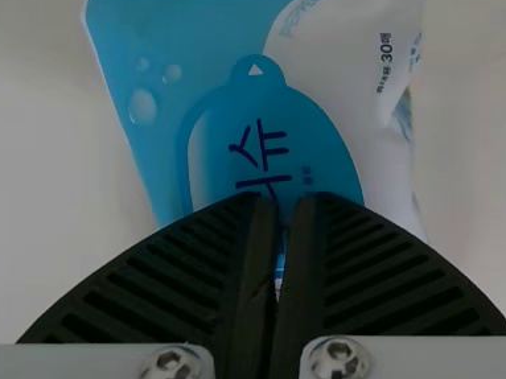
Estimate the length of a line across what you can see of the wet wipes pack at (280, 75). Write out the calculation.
True size ≈ 7.1 cm
Opposite edges: (105, 77), (410, 75)
Size in pixels = sqrt((410 - 105)^2 + (77 - 75)^2) = 305 px
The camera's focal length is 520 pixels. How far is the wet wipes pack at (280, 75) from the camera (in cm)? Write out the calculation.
Depth = focal length * true size / size in pixels = 520 * 7.1 / 305 = 12.1 cm
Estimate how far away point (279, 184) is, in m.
0.122
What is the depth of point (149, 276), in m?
0.094
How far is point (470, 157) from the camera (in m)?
0.176
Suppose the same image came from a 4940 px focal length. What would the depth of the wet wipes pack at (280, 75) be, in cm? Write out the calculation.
Depth = focal length * true size / size in pixels = 4940 * 7.1 / 305 = 115.0 cm
